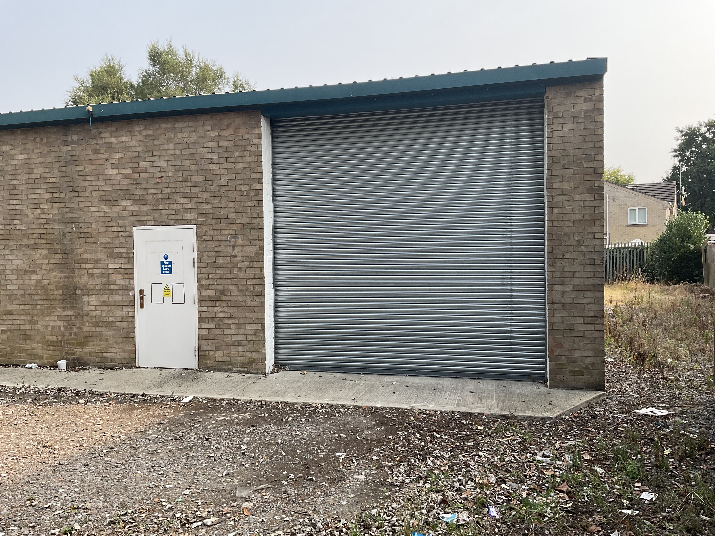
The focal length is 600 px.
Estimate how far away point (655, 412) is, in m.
6.061
